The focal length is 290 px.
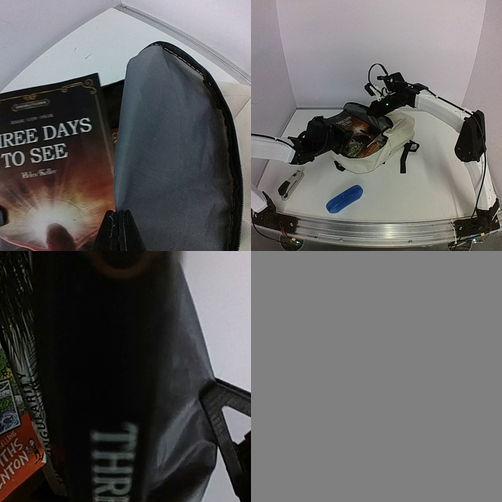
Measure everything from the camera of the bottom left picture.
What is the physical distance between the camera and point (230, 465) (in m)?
0.177

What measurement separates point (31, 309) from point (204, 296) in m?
0.421

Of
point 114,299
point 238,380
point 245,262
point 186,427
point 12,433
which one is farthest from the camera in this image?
point 238,380

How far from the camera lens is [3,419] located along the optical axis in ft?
0.681

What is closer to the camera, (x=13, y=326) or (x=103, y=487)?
(x=103, y=487)

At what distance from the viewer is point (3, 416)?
0.685 feet

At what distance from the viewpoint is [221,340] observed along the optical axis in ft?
2.141

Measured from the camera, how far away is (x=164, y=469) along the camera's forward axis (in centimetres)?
18.8

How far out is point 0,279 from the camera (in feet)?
0.661

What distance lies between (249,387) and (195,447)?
2.249 feet

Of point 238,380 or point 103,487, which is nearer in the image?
point 103,487

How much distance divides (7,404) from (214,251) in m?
0.429

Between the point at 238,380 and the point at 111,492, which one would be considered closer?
the point at 111,492

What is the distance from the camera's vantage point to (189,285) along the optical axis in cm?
53.7

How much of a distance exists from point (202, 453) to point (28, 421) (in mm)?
144

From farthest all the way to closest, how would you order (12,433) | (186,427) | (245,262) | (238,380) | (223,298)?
(238,380) → (223,298) → (245,262) → (12,433) → (186,427)

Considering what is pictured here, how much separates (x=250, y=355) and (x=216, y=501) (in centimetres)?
39.2

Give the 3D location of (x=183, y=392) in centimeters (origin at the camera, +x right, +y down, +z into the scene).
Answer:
(3.6, 1.0, 17.3)

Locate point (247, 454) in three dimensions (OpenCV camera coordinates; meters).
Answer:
(0.086, 0.053, 0.181)

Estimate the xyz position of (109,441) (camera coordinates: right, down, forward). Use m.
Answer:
(-0.003, 0.011, 0.046)

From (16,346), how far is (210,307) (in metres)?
0.461

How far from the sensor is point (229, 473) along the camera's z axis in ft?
0.582

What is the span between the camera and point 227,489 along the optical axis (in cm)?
69.5
